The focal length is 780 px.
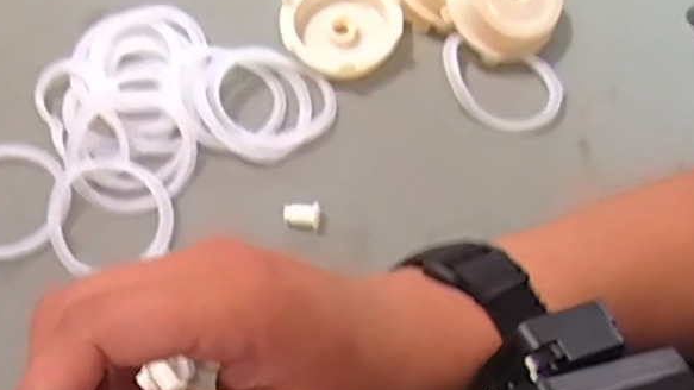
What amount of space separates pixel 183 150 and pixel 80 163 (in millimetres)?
48

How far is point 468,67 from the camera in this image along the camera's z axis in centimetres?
38.8

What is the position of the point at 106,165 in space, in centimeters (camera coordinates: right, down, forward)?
(-11.2, -1.4, 35.7)

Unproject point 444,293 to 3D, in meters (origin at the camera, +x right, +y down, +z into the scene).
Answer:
(0.029, 0.030, 0.241)

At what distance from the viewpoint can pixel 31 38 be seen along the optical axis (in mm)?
406

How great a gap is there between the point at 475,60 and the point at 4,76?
23.9 cm

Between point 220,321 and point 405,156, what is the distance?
216mm

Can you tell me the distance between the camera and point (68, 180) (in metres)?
0.354

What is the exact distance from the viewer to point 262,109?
0.380 m

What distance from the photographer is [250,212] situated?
0.355 metres

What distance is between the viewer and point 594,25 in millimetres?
628

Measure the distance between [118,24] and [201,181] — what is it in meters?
0.097

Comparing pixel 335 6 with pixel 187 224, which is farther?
pixel 335 6

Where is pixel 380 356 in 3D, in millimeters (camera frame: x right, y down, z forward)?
(8, 43, 206)

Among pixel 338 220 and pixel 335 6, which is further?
pixel 335 6

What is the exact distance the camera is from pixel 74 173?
355 millimetres

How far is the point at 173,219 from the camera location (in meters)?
0.349

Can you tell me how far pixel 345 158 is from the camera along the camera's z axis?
0.372m

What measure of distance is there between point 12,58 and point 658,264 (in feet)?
1.058

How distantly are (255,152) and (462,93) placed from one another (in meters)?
0.102
